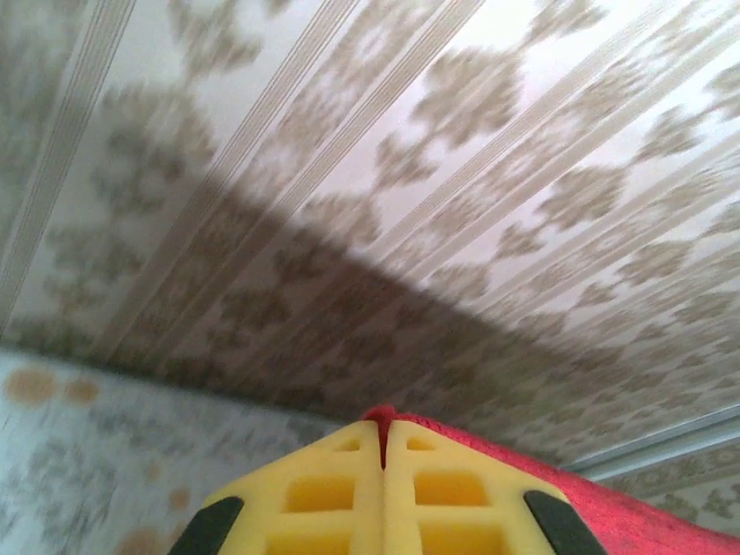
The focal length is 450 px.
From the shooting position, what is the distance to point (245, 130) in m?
0.284

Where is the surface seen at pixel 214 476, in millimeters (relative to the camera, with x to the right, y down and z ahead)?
(-170, 211, 475)

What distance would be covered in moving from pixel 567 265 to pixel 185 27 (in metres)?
0.362

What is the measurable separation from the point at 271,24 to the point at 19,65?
0.453 feet

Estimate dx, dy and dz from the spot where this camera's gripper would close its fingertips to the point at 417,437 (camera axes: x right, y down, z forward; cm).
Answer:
(0.6, -0.5, -1.2)

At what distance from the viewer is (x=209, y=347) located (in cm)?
47.2

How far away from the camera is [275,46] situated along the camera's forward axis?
0.247m

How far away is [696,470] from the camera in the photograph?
824mm

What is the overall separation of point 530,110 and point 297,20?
0.155 metres

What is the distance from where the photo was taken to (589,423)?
78.2 centimetres

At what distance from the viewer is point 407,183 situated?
1.084 feet

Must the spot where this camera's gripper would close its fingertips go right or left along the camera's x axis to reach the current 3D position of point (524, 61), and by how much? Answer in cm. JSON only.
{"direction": "right", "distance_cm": 8.8}

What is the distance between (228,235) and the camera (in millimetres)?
353

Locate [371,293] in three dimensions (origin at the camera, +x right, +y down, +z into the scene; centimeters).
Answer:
(-0.2, 1.4, 42.9)

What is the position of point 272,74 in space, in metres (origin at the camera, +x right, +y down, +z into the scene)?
(-0.059, -0.118, 0.259)

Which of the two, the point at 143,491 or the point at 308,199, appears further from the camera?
the point at 143,491

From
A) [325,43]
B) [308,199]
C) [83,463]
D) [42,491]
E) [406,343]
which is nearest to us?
[325,43]

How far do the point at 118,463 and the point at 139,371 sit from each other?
3.99 inches

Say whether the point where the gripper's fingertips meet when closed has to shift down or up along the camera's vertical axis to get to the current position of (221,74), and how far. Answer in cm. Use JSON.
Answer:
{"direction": "up", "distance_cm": 15.1}

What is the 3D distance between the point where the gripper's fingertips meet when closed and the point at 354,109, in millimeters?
234

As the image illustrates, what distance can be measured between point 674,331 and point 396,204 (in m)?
0.427

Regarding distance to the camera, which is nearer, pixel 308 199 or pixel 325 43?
pixel 325 43

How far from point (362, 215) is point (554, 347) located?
0.333 metres

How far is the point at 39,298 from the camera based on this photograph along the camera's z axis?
387 mm

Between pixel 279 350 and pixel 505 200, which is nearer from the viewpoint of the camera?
pixel 505 200

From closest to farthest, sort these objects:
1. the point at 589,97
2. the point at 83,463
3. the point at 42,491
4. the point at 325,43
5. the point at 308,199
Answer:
the point at 325,43 → the point at 589,97 → the point at 308,199 → the point at 42,491 → the point at 83,463

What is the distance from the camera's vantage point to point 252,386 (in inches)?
21.54
